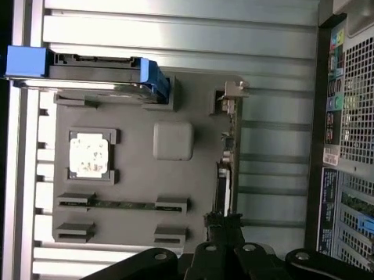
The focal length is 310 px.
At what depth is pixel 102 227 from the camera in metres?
0.377

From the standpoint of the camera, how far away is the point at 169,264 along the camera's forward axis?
0.100 m

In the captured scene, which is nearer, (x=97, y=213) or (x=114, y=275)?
(x=114, y=275)

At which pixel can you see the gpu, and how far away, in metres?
(227, 153), 0.293 metres

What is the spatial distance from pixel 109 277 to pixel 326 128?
12.50 inches

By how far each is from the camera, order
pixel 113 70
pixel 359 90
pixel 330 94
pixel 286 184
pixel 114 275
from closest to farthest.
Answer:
pixel 114 275 < pixel 113 70 < pixel 359 90 < pixel 330 94 < pixel 286 184

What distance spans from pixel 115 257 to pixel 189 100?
0.696ft

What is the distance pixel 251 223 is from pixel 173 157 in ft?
0.635

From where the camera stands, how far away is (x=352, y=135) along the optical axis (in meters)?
0.285

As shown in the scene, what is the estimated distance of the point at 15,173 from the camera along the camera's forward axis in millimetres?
384

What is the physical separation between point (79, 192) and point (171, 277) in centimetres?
30.0

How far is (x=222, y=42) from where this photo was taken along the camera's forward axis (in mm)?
366

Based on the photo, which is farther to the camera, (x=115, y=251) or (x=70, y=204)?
(x=115, y=251)

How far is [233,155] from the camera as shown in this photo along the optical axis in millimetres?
286

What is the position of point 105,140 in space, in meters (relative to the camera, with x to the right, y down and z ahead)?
(-0.092, 0.001, 0.357)

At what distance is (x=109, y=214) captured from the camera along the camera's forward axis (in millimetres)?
375

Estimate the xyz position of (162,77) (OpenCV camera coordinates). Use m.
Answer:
(-0.021, -0.054, 0.267)

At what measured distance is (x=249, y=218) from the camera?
374 millimetres
